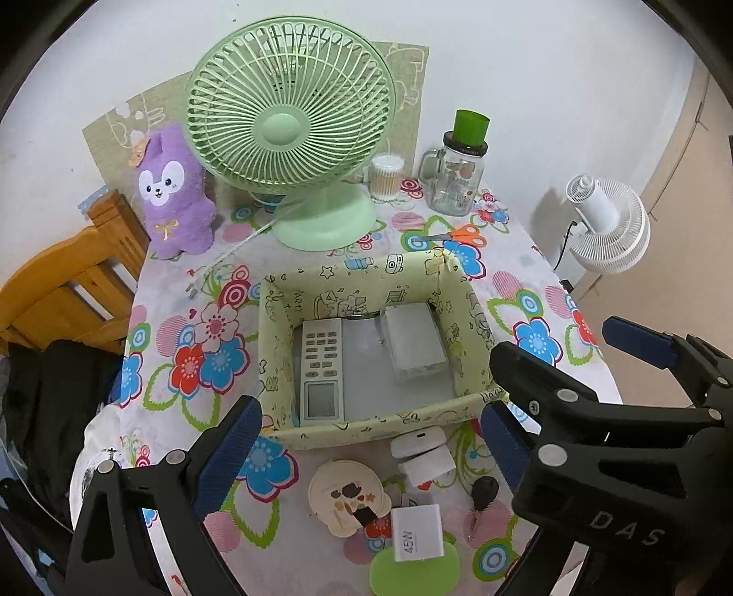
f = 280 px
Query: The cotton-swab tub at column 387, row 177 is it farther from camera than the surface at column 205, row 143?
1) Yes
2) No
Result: 1) Yes
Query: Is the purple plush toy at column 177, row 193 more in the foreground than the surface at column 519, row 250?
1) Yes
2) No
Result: 1) Yes
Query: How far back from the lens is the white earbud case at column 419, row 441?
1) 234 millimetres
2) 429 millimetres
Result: 1) 234 millimetres
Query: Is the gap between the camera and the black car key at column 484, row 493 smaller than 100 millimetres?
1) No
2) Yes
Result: 1) No
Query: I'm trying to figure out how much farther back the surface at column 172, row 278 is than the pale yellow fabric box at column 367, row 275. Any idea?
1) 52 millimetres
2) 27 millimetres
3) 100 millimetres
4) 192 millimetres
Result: 3) 100 millimetres
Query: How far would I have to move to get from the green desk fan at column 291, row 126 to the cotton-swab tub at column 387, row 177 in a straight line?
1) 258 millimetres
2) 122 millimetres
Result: 1) 258 millimetres
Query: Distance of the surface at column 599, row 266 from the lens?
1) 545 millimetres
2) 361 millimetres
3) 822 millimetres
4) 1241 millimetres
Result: 1) 545 millimetres
